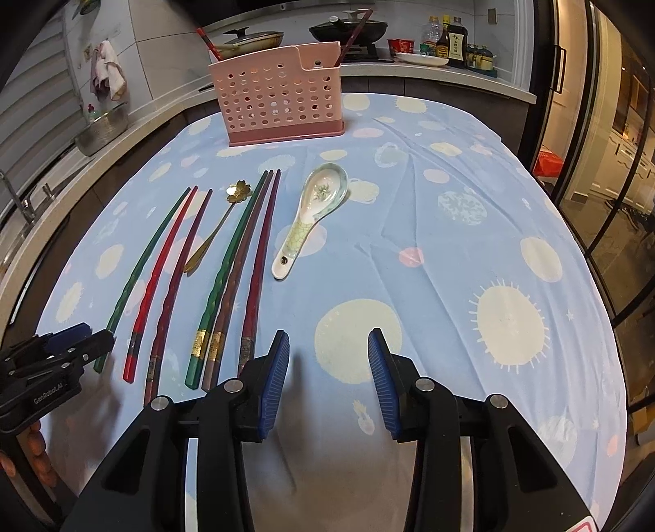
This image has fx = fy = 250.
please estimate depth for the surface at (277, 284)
That's 17.5 cm.
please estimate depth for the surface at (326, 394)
That's 12.7 cm.
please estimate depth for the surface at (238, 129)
That's 32.6 cm.
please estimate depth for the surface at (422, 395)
That's 7.3 cm.
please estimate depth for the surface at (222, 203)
That's 24.5 cm.
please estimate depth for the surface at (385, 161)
That's 26.7 cm.
